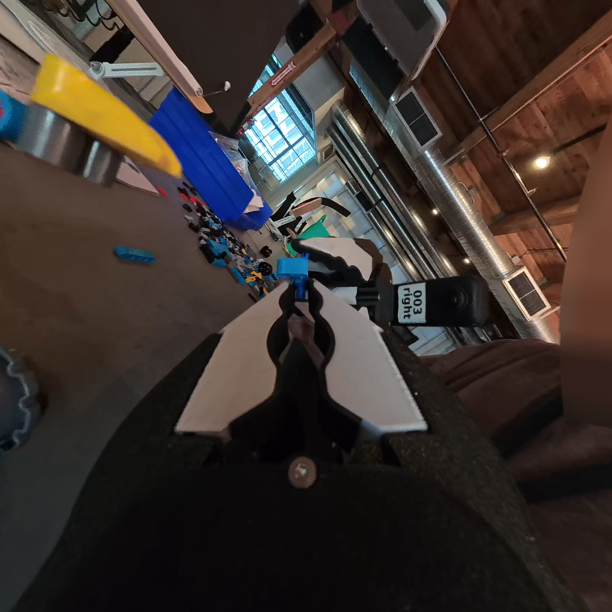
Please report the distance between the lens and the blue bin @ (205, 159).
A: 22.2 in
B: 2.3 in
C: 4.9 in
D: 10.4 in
A
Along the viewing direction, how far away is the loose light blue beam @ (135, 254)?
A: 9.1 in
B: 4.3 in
A
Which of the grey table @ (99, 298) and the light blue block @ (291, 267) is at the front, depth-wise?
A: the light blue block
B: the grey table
A
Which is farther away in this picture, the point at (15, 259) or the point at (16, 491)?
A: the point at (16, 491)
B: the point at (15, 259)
B
